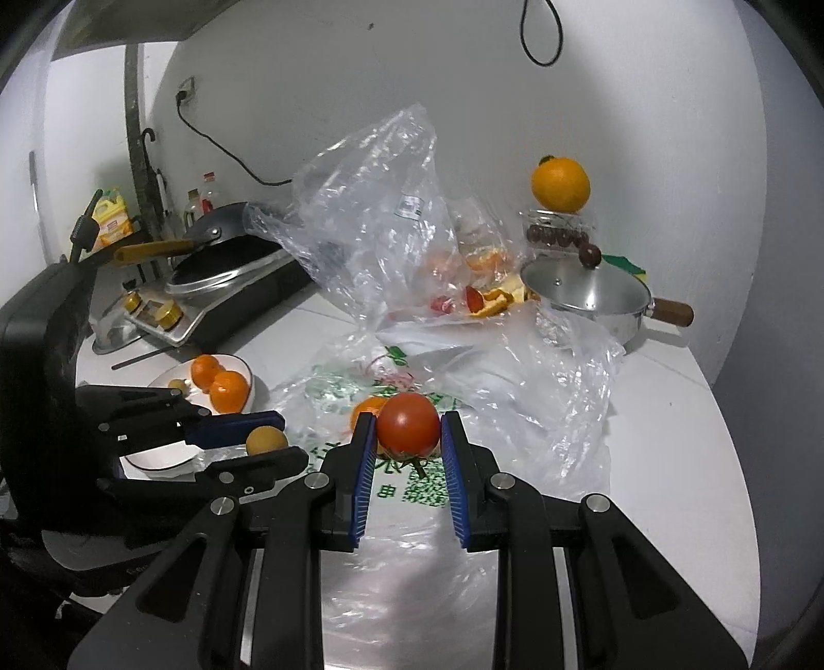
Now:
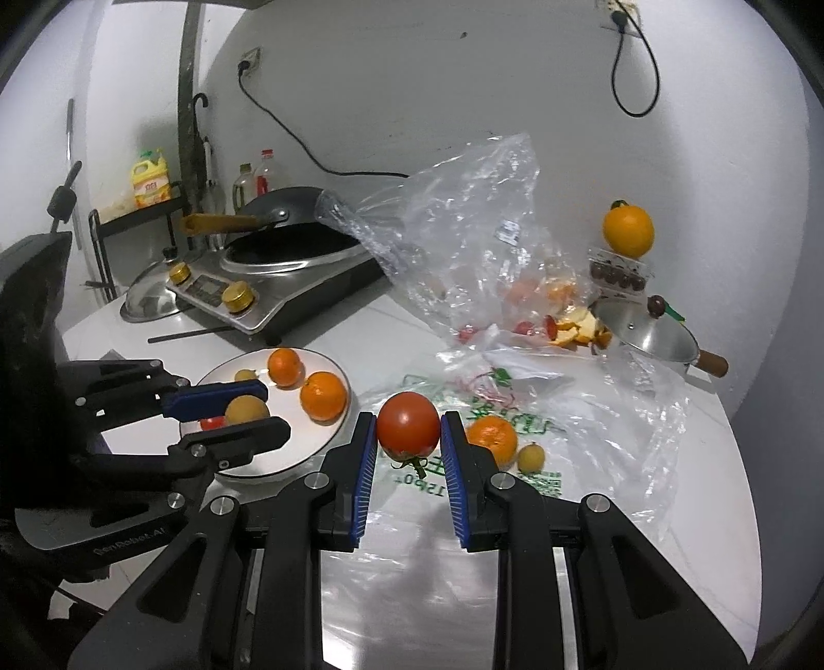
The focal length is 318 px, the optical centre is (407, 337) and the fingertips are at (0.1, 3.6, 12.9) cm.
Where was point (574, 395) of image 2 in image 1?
[484, 366]
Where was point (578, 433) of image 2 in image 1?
[484, 408]
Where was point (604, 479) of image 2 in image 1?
[519, 459]
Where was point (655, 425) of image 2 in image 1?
[570, 390]
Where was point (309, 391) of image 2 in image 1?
[214, 390]
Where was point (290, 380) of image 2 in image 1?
[208, 383]
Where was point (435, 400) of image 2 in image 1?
[339, 389]
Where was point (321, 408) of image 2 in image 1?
[224, 404]
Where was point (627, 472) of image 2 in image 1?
[541, 448]
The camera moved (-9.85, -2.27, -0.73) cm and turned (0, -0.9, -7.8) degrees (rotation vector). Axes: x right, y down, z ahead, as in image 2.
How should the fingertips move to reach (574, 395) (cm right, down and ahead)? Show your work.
In image 1: (484, 366)
Lens distortion: too large to triangulate
Estimated depth ≈ 26.3 cm
Right of the camera ≈ 15.6 cm
Down from the camera ≈ 5.4 cm
Offset = (right, down, depth) - fingertips = (15.6, 5.4, 26.3) - (0.1, 3.6, 12.9) = (15.5, 1.8, 13.4) cm
Would closing now pinch that exact spot? no
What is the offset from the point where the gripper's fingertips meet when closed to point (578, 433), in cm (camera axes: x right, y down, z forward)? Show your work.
In image 1: (484, 408)
Lens distortion: too large to triangulate
Estimated depth ≈ 26.0 cm
Right of the camera ≈ 16.2 cm
Down from the camera ≈ 9.1 cm
Offset = (right, down, depth) - fingertips = (16.2, 9.1, 26.0) - (0.1, 3.6, 12.9) = (16.1, 5.5, 13.1) cm
Would closing now pinch that exact spot? no
